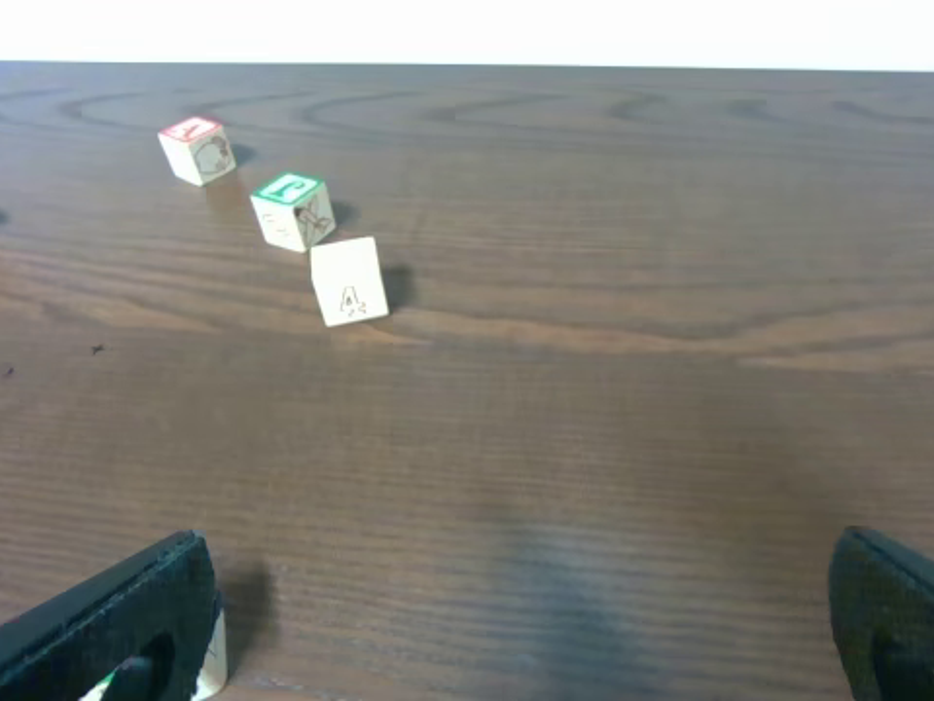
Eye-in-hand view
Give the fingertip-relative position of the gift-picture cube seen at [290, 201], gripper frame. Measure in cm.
11.9 centimeters left; 0.3 centimeters up; 26.3 centimeters forward
